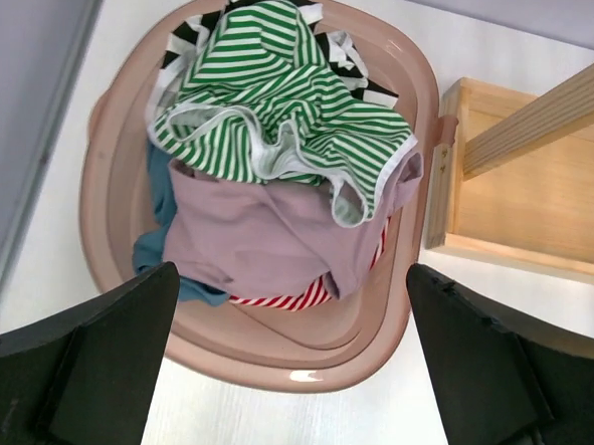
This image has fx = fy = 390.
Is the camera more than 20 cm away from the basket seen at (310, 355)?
yes
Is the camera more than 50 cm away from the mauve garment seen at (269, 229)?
no
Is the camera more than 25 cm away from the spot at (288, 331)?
yes
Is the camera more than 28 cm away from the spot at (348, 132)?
yes
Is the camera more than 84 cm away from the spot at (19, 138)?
no
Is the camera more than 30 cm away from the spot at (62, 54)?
yes
